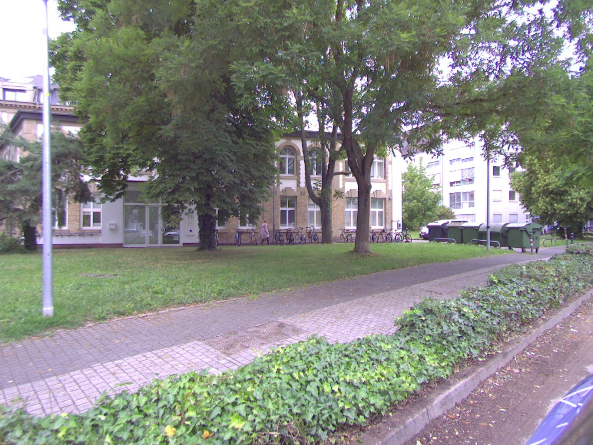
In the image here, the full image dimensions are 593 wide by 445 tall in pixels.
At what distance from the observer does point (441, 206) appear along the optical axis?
2024 inches

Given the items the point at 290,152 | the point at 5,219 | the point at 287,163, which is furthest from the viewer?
the point at 290,152

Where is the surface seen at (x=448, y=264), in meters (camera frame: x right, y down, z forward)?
(4.54, 1.21, 11.34)

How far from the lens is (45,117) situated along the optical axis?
4905 mm

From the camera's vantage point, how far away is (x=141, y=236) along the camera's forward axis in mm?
22829

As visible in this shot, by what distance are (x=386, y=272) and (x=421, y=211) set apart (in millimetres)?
35597

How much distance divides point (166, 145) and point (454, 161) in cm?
5119

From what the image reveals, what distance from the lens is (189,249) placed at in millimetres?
18179

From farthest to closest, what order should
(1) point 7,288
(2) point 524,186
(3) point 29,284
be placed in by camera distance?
(2) point 524,186, (3) point 29,284, (1) point 7,288

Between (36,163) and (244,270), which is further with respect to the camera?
(36,163)

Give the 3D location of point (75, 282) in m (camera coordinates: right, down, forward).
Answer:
(-4.75, 1.24, 7.67)

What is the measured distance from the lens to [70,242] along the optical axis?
65.7ft

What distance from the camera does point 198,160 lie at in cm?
1071

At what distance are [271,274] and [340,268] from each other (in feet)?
7.43

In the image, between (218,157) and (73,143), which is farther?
(73,143)

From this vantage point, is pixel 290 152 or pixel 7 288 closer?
pixel 7 288

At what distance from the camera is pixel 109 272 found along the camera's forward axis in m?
9.99

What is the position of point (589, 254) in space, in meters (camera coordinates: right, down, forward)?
(6.83, 0.72, 9.00)

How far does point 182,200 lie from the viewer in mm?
11140

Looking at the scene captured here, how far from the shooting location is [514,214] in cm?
5063

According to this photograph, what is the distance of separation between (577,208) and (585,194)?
1.36m

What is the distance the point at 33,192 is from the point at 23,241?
3280mm

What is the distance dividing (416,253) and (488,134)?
5124 millimetres
